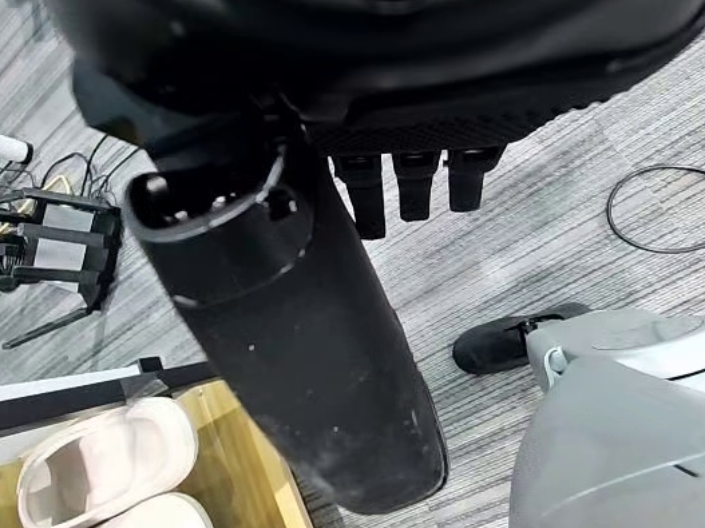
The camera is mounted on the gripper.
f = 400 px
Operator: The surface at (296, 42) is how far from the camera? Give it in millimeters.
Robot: Depth: 47 millimeters.
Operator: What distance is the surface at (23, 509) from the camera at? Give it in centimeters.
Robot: 38.6 centimeters from the camera.
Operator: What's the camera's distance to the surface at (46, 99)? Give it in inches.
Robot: Looks like 40.0 inches.
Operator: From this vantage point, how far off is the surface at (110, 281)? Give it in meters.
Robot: 0.877 meters, roughly.
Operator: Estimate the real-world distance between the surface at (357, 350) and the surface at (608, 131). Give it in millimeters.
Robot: Best guess: 614 millimeters.
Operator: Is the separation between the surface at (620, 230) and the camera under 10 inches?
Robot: No
